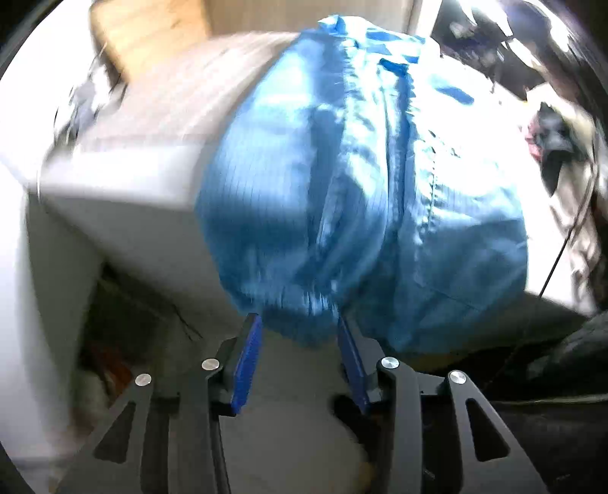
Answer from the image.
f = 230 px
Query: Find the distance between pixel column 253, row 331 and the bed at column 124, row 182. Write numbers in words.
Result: twenty-two centimetres
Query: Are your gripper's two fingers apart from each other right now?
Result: Yes, there is a gap between the two gripper fingers.
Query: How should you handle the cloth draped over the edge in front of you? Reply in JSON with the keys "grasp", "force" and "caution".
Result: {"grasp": "pinch a fold of the cloth between both fingers", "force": "gentle but firm enough that it does not slip", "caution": "lift slowly so the fabric does not snag or drag other items along"}
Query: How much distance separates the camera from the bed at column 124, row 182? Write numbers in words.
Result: nineteen centimetres
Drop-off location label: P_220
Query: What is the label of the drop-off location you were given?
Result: The drop-off location label is P_220.
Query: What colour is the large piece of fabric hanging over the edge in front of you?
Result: The large piece of fabric is blue.
